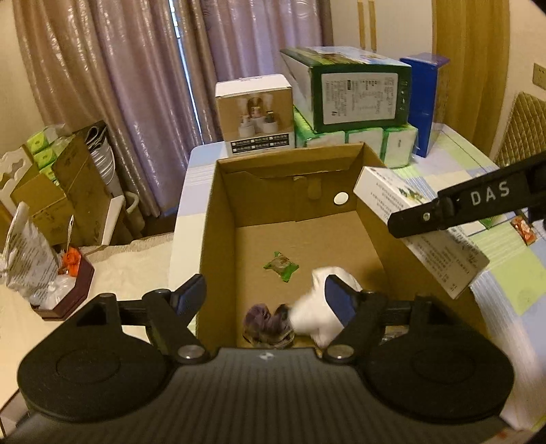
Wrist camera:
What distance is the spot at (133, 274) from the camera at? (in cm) 71.2
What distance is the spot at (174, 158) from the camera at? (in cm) 151.3
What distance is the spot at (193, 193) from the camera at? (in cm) 50.8
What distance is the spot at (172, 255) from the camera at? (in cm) 39.4
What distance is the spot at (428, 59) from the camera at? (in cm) 42.8
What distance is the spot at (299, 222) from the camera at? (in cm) 41.3
